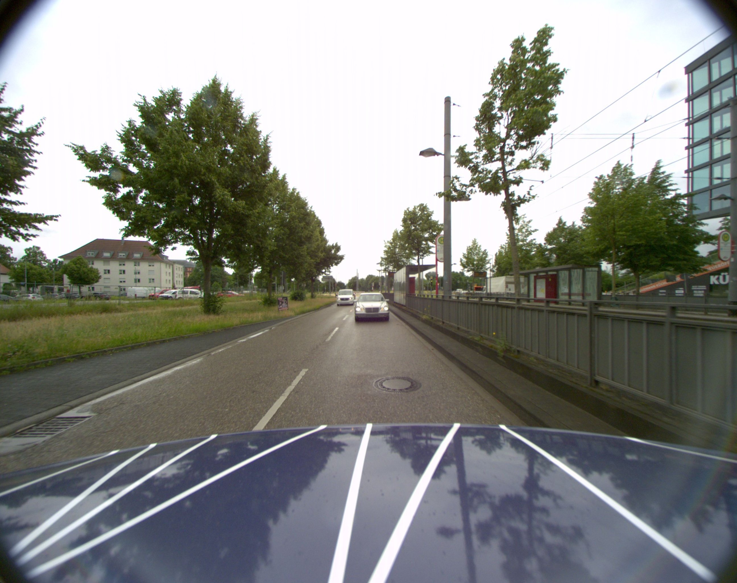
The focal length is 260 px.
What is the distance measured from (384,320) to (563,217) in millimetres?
35194

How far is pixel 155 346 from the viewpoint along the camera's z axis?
302 inches

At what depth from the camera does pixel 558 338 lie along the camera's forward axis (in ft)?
10.9

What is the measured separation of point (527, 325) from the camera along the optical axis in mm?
3975

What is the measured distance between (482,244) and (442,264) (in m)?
26.7

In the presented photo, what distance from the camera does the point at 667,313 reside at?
41.9ft

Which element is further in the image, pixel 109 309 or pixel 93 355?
pixel 109 309

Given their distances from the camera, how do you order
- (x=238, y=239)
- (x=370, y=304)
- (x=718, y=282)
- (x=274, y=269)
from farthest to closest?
(x=718, y=282) → (x=274, y=269) → (x=238, y=239) → (x=370, y=304)

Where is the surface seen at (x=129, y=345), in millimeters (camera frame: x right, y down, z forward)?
(-6912, 1466, 7446)

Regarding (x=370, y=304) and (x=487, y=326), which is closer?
(x=487, y=326)

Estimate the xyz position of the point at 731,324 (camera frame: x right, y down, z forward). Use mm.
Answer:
(11778, 992, 8431)

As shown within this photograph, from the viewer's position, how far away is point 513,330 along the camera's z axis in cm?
432

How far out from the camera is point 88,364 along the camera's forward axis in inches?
238

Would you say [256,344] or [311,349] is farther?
[256,344]

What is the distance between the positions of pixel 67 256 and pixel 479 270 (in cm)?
11387

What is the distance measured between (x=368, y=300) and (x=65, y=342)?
40.2 feet

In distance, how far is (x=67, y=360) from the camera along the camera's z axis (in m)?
5.97

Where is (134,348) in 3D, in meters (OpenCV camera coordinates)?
(-6.61, 1.51, 7.26)

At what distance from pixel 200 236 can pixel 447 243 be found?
1340 centimetres

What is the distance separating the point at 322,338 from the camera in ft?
30.9

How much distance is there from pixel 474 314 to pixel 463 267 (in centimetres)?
3198

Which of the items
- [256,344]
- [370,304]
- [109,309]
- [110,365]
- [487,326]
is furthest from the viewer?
[109,309]

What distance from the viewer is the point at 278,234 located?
21099 mm
